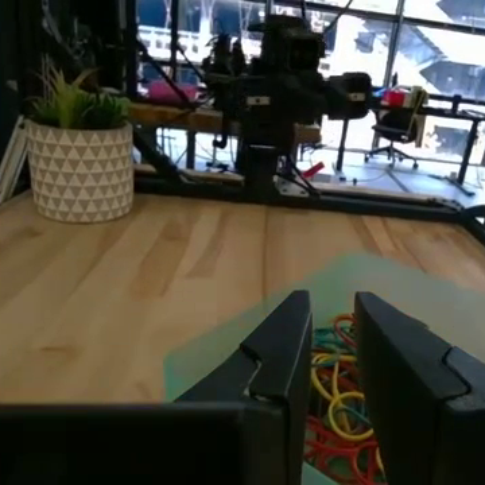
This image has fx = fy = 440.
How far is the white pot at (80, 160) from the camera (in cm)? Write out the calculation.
True size ~ 11.6 cm
Edges: (80, 131), (80, 221)
Apparent size = 221 - 131 = 90 px
Depth = focal length * true size / apparent size = 440 * 11.6 / 90 = 56.7 cm
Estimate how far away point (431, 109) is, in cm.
421.2
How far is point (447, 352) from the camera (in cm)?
7.4
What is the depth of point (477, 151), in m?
4.72
